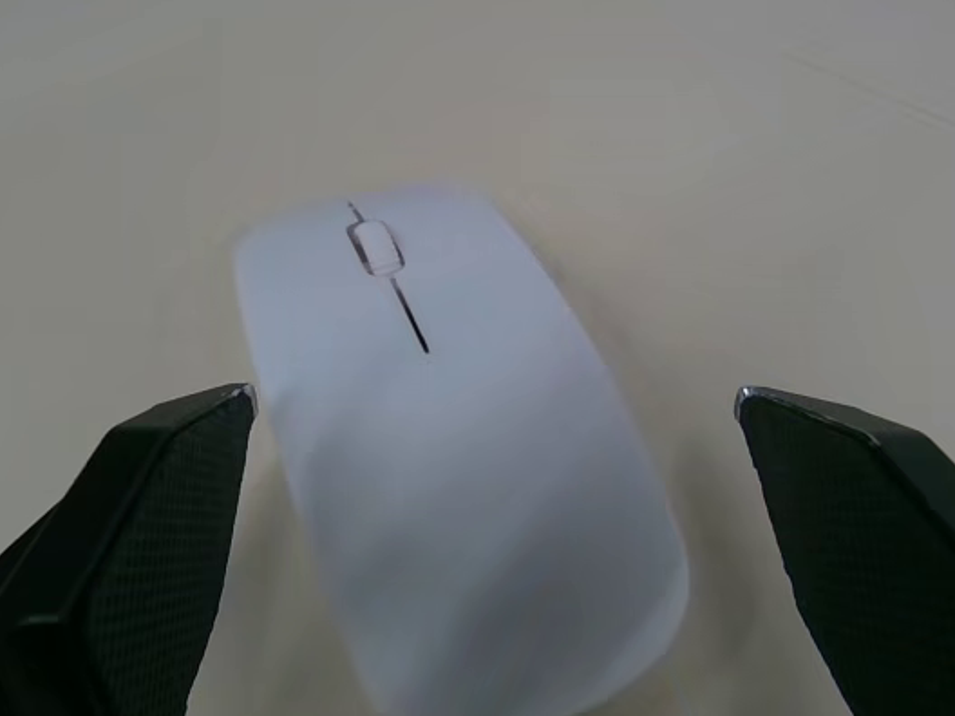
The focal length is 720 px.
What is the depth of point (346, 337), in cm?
11.4
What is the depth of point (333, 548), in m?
0.093
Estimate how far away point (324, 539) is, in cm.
9.4
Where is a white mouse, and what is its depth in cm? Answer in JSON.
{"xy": [480, 499], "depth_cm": 9.2}
